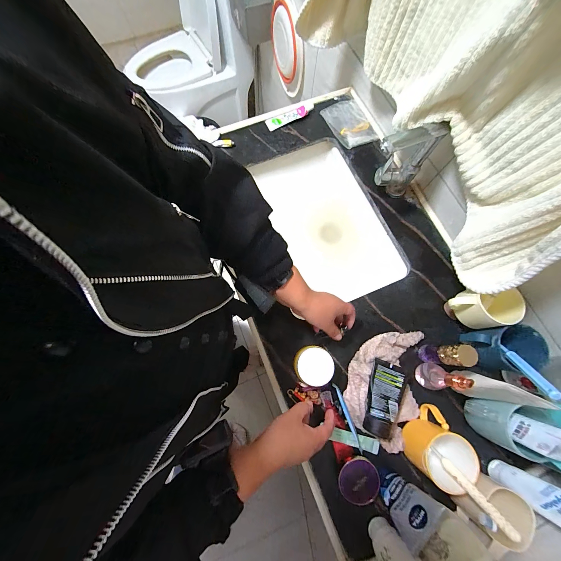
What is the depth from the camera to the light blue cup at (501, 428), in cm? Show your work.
Edges: (463, 410), (560, 457)
Actual size parallel to the image plane ~ 19.3 cm
Apparent size = sqrt((560 - 463)**2 + (457 - 410)**2) = 108 px
Focal length ~ 240 px
Distance = focal length * actual size / apparent size = 240 * 19.3 / 108 = 42.9 cm
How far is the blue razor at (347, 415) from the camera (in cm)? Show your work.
Edges: (334, 383), (362, 455)
Actual size parallel to the image plane ~ 14.8 cm
Apparent size = sqrt((362 - 334)**2 + (455 - 383)**2) = 77 px
Distance = focal length * actual size / apparent size = 240 * 14.8 / 77 = 46.1 cm
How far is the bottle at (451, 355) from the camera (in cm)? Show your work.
Edges: (418, 355), (478, 355)
Actual size parallel to the image plane ~ 11.4 cm
Apparent size = 478 - 418 = 60 px
Distance = focal length * actual size / apparent size = 240 * 11.4 / 60 = 45.6 cm
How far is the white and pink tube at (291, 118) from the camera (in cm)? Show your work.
Edges: (266, 126), (313, 106)
Actual size parallel to the image plane ~ 14.2 cm
Apparent size = sqrt((313 - 266)**2 + (126 - 106)**2) = 51 px
Distance = focal length * actual size / apparent size = 240 * 14.2 / 51 = 66.8 cm
